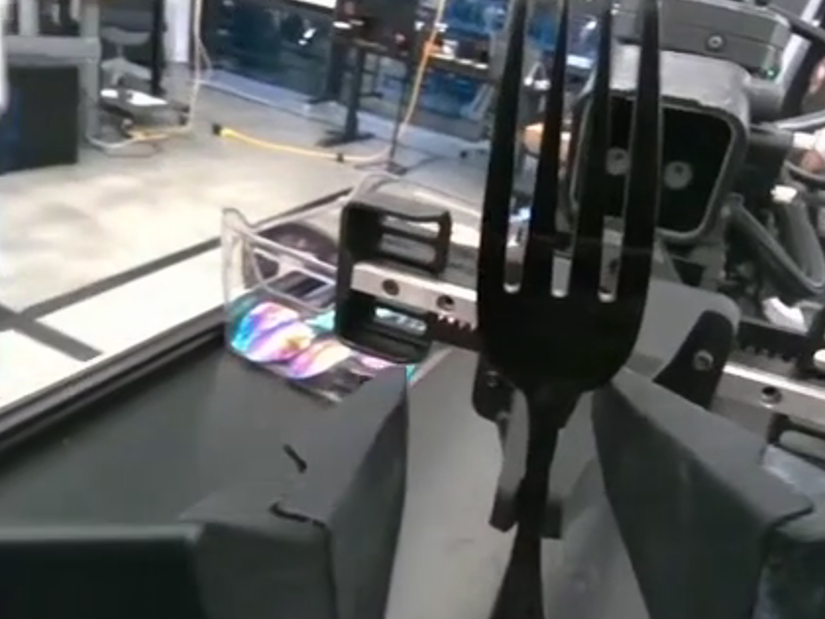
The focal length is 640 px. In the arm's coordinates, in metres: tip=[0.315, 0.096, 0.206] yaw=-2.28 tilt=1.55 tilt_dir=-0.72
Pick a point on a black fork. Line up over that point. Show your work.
Black fork: at (558, 335)
Where the gripper would land: (503, 396)
Error right in the image ≈ 0.004 m
Error up in the image ≈ -0.006 m (measured in the arm's xy plane; from this camera angle, the point appears above the landing spot)
Image right, in the arm's axes = (cos(yaw), sin(yaw)) = (cos(-2.28), sin(-2.28)) = (-0.651, -0.759)
Image up, in the arm's axes = (-sin(yaw), cos(yaw)) = (0.759, -0.651)
Move = error right * image right + error up * image up = 0.004 * (-0.651, -0.759) + (-0.006) * (0.759, -0.651) = (-0.007, 0.001) m
Target = tip + move = (0.315, 0.096) + (-0.007, 0.001) = (0.308, 0.097) m
Distance to move = sqrt((-0.007)^2 + 0.001^2) = 0.007 m
Lined up to begin with (within 0.02 m)? 0.007 < 0.02, so yes
